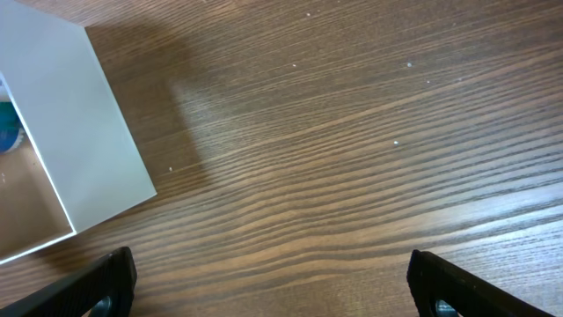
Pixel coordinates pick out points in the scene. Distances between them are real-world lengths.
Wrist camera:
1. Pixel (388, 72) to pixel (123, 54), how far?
25.4 centimetres
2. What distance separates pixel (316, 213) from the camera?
27.7 centimetres
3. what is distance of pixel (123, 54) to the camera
28.2 centimetres
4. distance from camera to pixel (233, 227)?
29.3 centimetres
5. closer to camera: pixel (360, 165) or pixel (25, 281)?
pixel (360, 165)
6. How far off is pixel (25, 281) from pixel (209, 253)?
24.4 centimetres
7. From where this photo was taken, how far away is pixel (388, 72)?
24.8 centimetres
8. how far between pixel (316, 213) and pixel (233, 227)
8.6 centimetres
